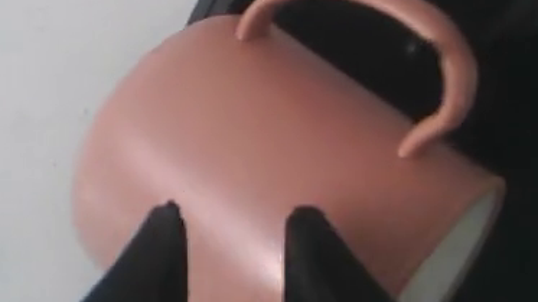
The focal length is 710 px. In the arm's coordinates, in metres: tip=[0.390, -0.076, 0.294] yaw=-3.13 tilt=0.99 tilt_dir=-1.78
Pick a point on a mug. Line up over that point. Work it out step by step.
Mug: pixel (274, 172)
Spot straight below the gripper: below the picture
Error right in the picture ≈ 0.017 m
Error up in the picture ≈ 0.029 m
Picture right, in the arm's axes = (cos(yaw), sin(yaw)) = (cos(-3.13), sin(-3.13)) = (-1.000, -0.012)
Picture up, in the arm's axes = (-sin(yaw), cos(yaw)) = (0.012, -1.000)
Move = error right × picture right + error up × picture up = 0.017 × (-1.000, -0.012) + 0.029 × (0.012, -1.000) = (-0.017, -0.029) m
Goal = tip + move = (0.390, -0.076) + (-0.017, -0.029) = (0.373, -0.105) m
Distance to move = √((-0.017)² + (-0.029)²) = 0.034 m
Lined up already (within 0.02 m)? 0.034 ≥ 0.02, so no
